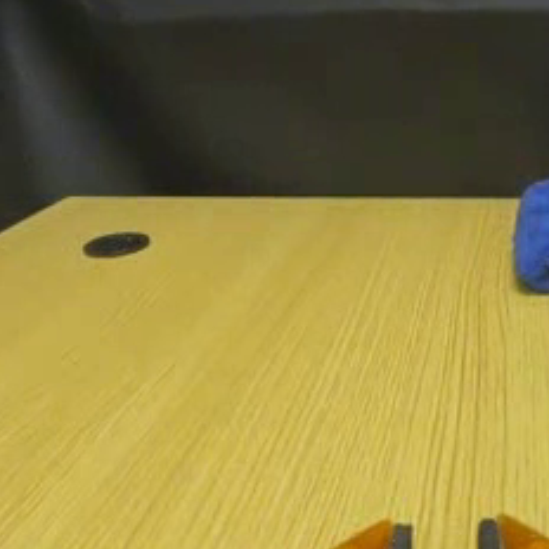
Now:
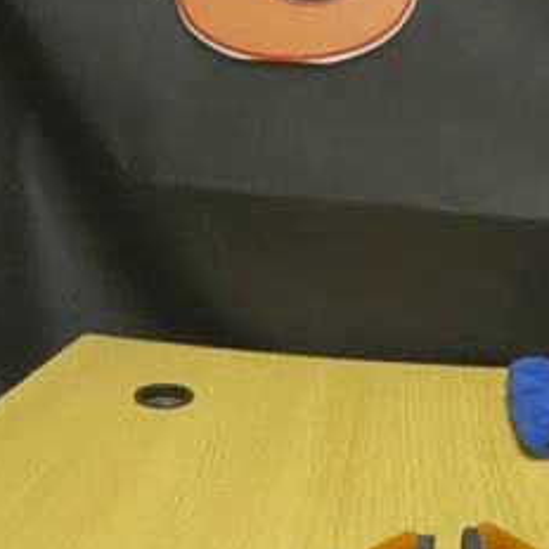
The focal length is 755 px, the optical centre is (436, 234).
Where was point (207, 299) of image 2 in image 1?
[192, 143]
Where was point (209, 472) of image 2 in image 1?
[125, 315]
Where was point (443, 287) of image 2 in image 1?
[445, 107]
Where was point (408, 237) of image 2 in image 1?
[398, 52]
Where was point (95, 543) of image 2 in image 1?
out of view
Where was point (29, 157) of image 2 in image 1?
[7, 25]
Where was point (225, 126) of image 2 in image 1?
out of view
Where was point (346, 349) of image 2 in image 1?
[344, 191]
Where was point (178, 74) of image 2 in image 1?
out of view
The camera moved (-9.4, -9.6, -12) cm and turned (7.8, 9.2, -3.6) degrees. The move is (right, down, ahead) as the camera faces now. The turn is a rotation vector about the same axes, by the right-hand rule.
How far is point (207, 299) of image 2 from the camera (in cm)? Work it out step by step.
Same point in image 1: (192, 143)
Lens distortion: too large to triangulate
Estimated depth ~ 76.2 cm
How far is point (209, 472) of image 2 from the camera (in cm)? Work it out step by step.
Same point in image 1: (125, 315)
Lens distortion: too large to triangulate
Estimated depth ~ 49.7 cm
